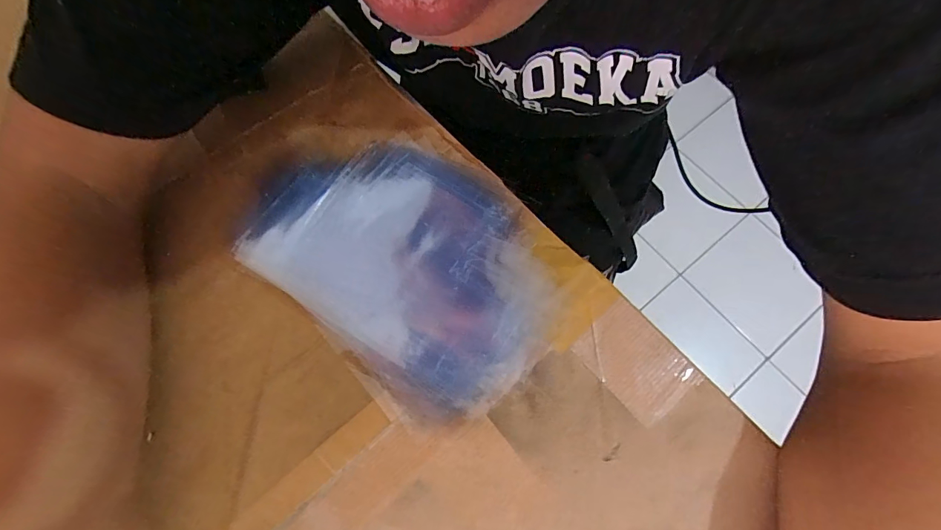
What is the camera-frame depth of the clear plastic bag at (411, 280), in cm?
26.3
